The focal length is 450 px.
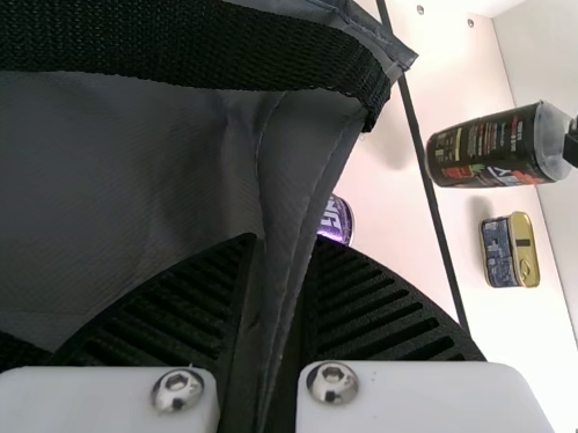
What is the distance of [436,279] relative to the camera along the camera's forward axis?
0.52 metres

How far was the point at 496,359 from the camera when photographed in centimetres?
56.2

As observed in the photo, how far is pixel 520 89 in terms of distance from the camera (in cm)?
72.3

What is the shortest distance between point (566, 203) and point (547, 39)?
26.0cm

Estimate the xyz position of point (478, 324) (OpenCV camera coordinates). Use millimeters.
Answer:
(237, 135, 552)

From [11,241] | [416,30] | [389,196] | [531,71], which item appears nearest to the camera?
[11,241]

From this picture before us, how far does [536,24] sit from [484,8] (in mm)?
87

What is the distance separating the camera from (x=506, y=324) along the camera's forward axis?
1.936ft

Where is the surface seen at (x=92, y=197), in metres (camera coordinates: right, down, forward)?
(-0.077, -0.008, 0.181)

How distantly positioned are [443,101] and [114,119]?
1.670 ft

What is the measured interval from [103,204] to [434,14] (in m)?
0.60

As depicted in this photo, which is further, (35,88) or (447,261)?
(447,261)

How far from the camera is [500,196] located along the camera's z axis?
2.123ft

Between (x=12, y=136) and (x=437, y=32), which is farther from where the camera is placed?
(x=437, y=32)

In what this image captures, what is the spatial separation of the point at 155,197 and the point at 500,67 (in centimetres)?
71.5

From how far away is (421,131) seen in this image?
1.818 ft

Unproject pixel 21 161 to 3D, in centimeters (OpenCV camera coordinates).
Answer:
(-10.0, -2.1, 17.2)

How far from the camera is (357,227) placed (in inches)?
18.07

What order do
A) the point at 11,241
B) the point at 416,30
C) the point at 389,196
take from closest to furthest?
the point at 11,241 < the point at 389,196 < the point at 416,30

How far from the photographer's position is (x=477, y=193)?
1.993ft

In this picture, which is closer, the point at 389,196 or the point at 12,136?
the point at 12,136

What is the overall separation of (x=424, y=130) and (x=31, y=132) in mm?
475

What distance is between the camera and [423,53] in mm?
591
